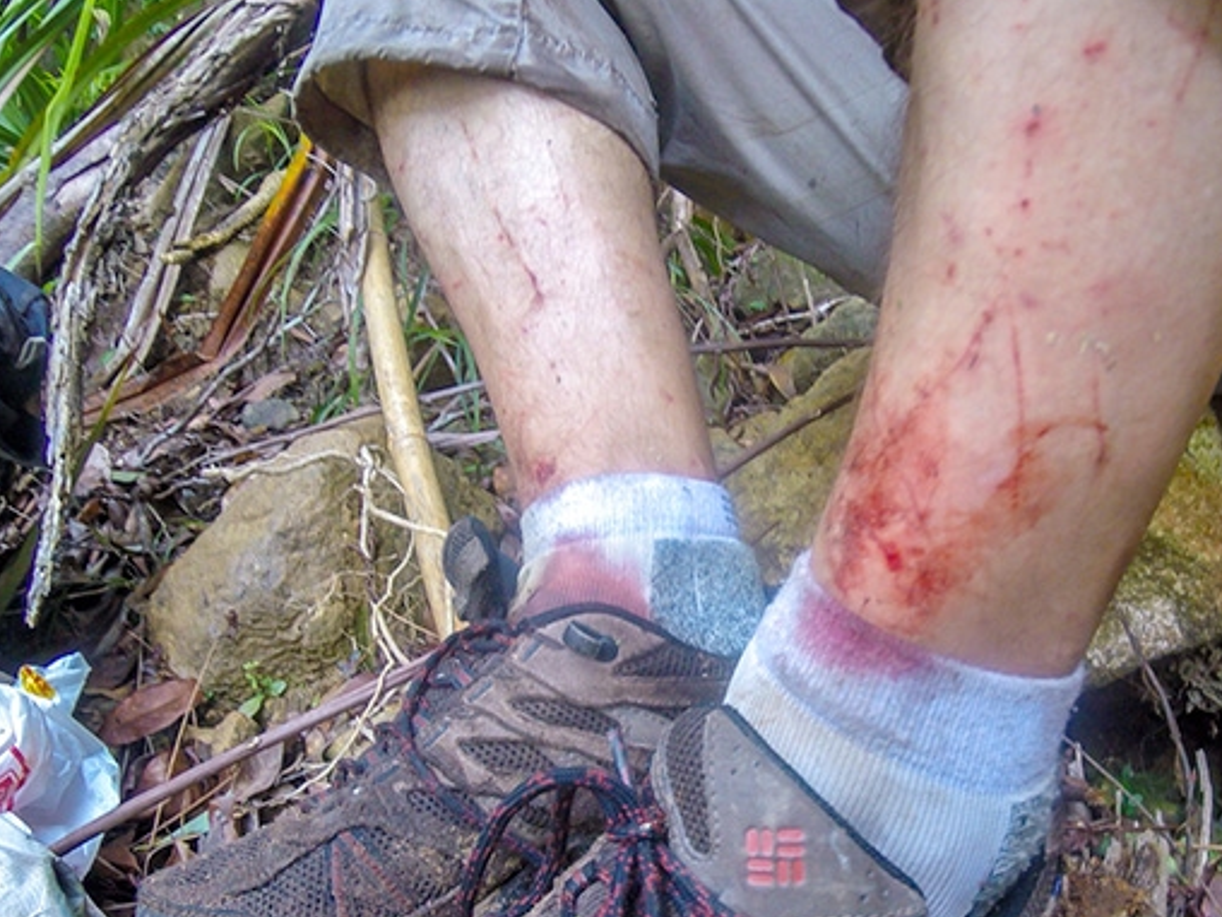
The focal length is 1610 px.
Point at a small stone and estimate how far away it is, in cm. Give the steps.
Position in the image: (292, 569)
Edges: (176, 670), (443, 460)
Apparent size = √((443 - 176)² + (670 - 460)²) = 340 px
Real size ≈ 17.5 cm
Distance = focal length · real size / apparent size = 1610 · 17.5 / 340 = 82.9 cm
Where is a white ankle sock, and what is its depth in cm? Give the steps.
Position in the image: (910, 747)
Edges: (756, 626), (1040, 848)
Apparent size = √((1040 - 756)² + (848 - 626)²) = 360 px
Real size ≈ 9.4 cm
Distance = focal length · real size / apparent size = 1610 · 9.4 / 360 = 42.0 cm
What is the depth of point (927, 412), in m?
0.38
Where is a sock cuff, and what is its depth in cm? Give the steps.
Position in the image: (905, 694)
Edges: (754, 636), (1057, 754)
Apparent size = √((1057 - 754)² + (754 - 636)²) = 325 px
Real size ≈ 8.3 cm
Distance = focal length · real size / apparent size = 1610 · 8.3 / 325 = 41.1 cm
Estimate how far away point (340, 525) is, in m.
0.84
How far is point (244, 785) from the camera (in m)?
0.78
